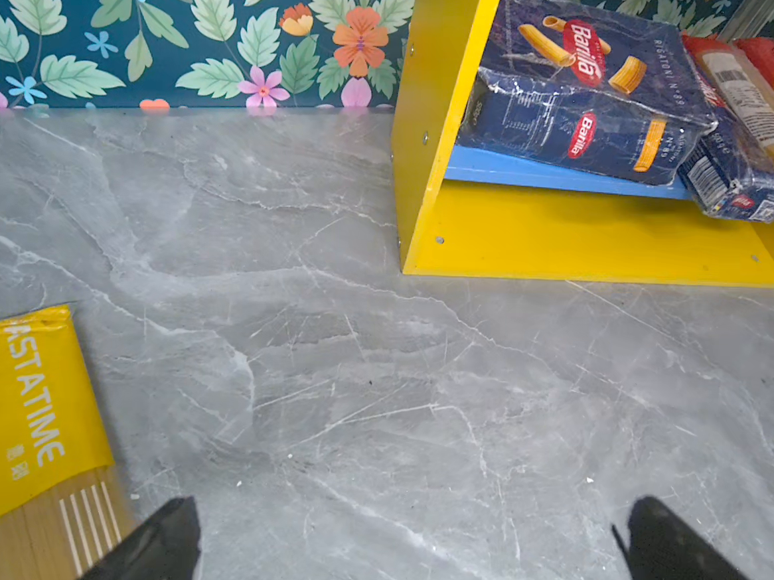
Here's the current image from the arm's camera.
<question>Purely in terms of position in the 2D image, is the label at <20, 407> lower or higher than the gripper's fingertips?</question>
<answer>higher</answer>
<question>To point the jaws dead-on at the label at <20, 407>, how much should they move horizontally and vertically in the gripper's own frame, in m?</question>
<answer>0.271 meters left; 0.130 meters down</answer>
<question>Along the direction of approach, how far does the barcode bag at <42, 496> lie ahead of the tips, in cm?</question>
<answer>about 13.5 centimeters</answer>
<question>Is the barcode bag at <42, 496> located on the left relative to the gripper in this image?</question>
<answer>yep</answer>
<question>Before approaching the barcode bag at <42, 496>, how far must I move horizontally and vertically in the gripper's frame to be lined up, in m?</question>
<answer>0.237 meters left; 0.160 meters down</answer>
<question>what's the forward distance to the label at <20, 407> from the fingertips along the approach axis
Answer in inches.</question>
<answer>about 7.0 inches</answer>
